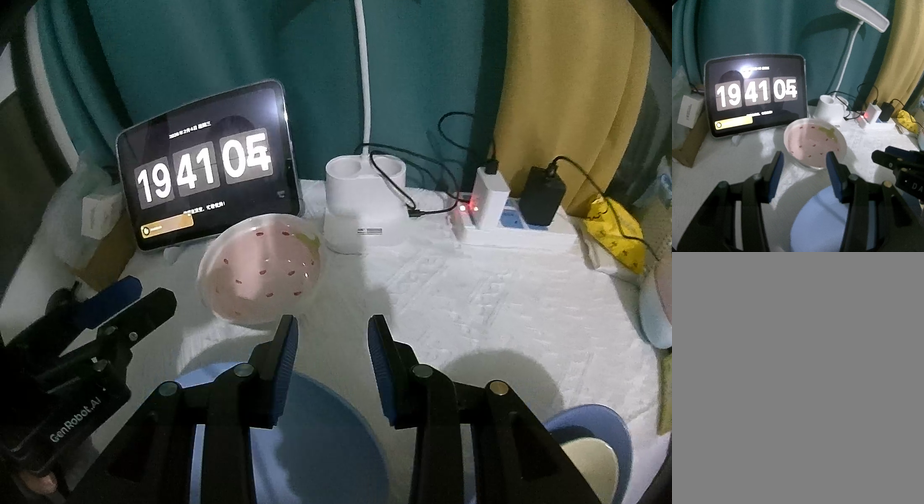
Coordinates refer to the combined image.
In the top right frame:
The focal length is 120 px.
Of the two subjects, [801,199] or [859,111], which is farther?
[859,111]

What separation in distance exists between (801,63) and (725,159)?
0.284m

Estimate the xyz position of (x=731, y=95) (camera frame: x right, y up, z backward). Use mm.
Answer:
(-143, 64, -219)

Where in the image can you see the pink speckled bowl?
(814, 142)

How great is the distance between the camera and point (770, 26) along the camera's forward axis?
218 mm

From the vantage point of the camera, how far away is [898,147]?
0.300 metres

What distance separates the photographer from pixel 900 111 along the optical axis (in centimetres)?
37.5

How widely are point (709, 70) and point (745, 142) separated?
183mm

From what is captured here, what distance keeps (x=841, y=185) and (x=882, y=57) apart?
453mm

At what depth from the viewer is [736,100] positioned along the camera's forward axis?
8.93 inches

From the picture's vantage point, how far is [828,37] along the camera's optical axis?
0.753 feet

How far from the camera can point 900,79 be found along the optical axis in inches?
10.84

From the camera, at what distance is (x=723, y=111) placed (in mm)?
218

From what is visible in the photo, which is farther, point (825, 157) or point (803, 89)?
point (803, 89)

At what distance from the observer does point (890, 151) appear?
14.1 cm

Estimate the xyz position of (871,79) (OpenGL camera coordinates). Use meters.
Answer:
(0.269, 0.173, -0.356)

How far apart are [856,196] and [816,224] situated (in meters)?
0.134

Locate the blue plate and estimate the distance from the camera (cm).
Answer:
[820,219], 14.0 cm

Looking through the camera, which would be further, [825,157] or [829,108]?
[829,108]
